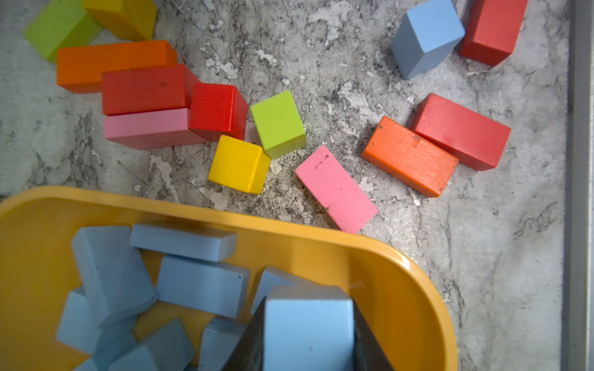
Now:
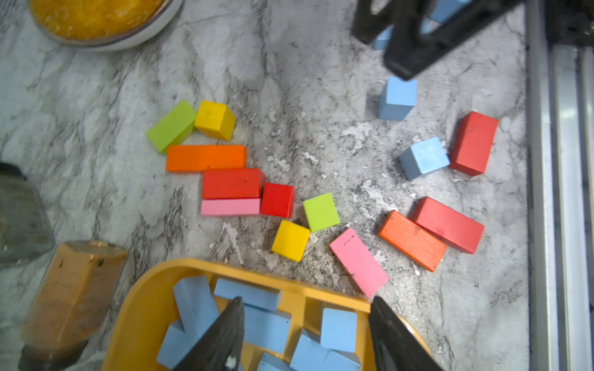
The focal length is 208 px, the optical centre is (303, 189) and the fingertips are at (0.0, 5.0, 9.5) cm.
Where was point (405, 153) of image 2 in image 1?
[399, 31]
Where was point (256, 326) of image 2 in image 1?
[193, 284]
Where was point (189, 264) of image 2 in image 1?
[68, 195]
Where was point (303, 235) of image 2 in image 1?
[251, 153]
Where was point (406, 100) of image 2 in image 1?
out of view
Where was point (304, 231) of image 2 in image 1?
[253, 148]
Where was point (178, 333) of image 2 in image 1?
[79, 299]
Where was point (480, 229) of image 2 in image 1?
[505, 133]
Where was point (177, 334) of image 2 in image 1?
[77, 301]
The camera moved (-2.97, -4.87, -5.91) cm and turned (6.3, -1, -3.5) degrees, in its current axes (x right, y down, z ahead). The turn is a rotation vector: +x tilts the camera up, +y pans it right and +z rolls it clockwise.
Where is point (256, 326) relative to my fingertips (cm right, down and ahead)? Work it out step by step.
Same point in image 1: (193, 284)
Lens distortion: small
Corrected for the turn = (193, 284) rotated by (-6.3, 1, 3.5) degrees = (185, 305)
Shift in x = 185 − 256 = -71 px
Pixels from centre = 185 − 303 = -118 px
Depth = (focal length × move right − pixels from centre × move ahead) / shift = (208 × (-2.97) − (-118) × (-5.91)) / (-71) = (-617.76 − 697.38) / (-71) = -1315.14 / (-71) = 18.5 cm
Right of the camera ≈ -4.3 cm
Down from the camera ≈ 11.5 cm
From the fingertips = (right, down, depth) − fingertips = (-4.3, 11.5, 18.5) − (0.0, 5.0, 9.5) = (-4.3, 6.5, 9.0) cm
Between the fingers? no
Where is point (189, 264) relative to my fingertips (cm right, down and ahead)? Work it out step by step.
Same point in image 1: (68, 195)
Lens distortion: small
Corrected for the turn = (68, 195) rotated by (-6.3, 1, 3.5) degrees = (74, 204)
Shift in x = 74 − 189 = -115 px
Pixels from centre = 74 − 303 = -229 px
Depth = (focal length × move right − pixels from centre × move ahead) / shift = (208 × (-2.97) − (-229) × (-5.91)) / (-115) = (-617.76 − 1353.39) / (-115) = -1971.15 / (-115) = 17.1 cm
Right of the camera ≈ -9.4 cm
Down from the camera ≈ 5.8 cm
From the fingertips = (right, down, depth) − fingertips = (-9.4, 5.8, 17.1) − (0.0, 5.0, 9.5) = (-9.4, 0.8, 7.6) cm
Between the fingers? no
